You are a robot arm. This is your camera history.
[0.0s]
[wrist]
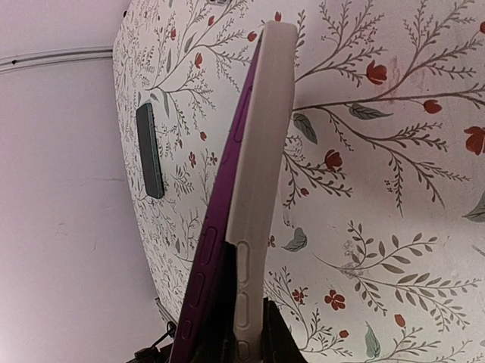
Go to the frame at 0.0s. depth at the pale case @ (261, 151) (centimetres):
7
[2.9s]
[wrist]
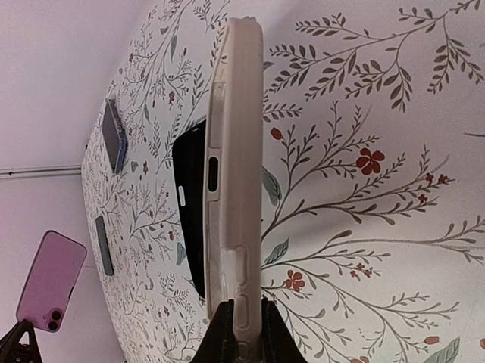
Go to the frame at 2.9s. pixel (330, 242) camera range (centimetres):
14
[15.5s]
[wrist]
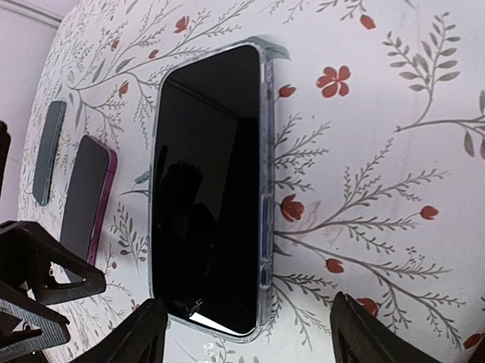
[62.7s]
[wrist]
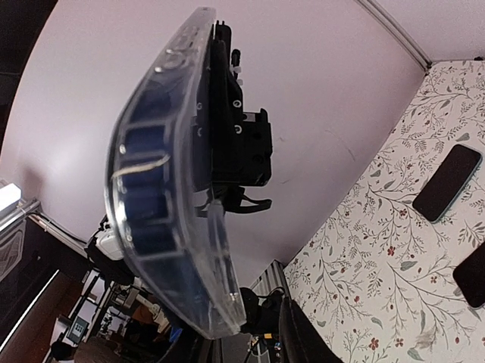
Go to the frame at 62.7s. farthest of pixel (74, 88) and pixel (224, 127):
pixel (74, 88)
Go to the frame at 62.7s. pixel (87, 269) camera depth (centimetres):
76
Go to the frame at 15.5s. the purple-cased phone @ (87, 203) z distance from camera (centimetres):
20
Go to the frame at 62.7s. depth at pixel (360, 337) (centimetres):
34
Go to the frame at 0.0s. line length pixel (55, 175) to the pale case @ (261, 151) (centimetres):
67
